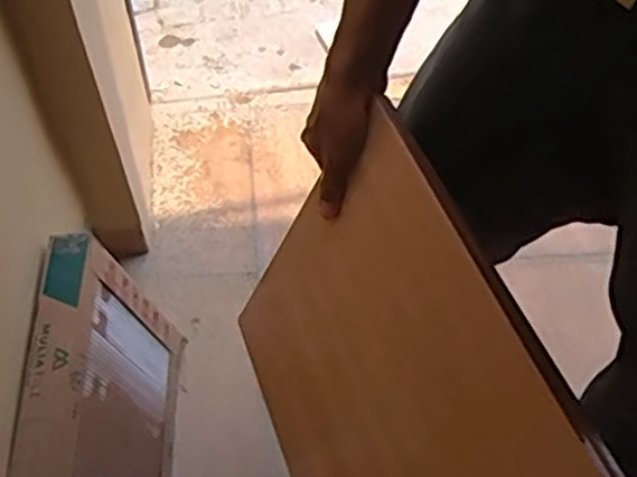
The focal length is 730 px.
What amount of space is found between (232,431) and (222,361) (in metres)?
0.123

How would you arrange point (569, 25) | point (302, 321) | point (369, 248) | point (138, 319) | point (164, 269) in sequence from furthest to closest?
point (164, 269) → point (138, 319) → point (302, 321) → point (369, 248) → point (569, 25)

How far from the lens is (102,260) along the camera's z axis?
995 millimetres

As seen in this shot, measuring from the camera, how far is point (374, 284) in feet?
2.299

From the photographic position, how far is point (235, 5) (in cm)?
192.0

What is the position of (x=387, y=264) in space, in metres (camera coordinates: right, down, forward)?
(0.060, 0.022, 0.688)

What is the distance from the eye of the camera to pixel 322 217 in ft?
2.362

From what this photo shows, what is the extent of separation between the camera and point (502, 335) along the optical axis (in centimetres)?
62.4

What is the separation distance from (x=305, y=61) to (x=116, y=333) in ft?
3.056

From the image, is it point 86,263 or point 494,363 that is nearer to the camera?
point 494,363

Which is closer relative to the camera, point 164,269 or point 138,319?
point 138,319

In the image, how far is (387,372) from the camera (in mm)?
706

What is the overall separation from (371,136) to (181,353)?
772 mm

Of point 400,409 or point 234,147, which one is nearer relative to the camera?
point 400,409

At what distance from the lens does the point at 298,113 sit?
1.573 m

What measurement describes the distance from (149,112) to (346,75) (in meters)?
1.038

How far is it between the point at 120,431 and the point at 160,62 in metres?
1.018

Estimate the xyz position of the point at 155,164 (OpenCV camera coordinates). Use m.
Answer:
(-0.350, -0.158, 1.510)

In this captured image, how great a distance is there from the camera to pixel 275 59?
174.8cm

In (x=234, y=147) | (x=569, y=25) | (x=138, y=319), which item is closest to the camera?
(x=569, y=25)

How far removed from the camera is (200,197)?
148.7 centimetres

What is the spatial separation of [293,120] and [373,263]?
926 millimetres

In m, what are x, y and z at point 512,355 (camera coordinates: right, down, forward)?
(0.148, 0.090, 0.614)
